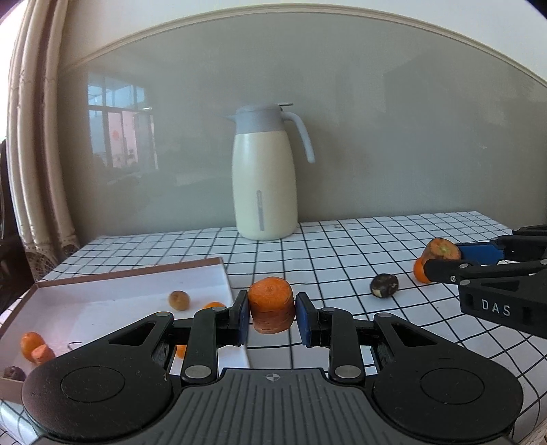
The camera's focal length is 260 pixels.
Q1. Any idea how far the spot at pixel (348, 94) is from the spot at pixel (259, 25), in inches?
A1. 11.1 in

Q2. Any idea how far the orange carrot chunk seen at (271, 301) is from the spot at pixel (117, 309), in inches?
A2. 11.1 in

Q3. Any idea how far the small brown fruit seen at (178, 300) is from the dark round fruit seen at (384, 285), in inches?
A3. 10.2 in

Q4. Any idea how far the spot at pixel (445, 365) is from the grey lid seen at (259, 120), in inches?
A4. 18.6 in

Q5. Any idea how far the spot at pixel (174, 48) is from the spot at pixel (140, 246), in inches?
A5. 19.6 in

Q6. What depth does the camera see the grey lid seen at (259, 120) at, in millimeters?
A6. 445 mm

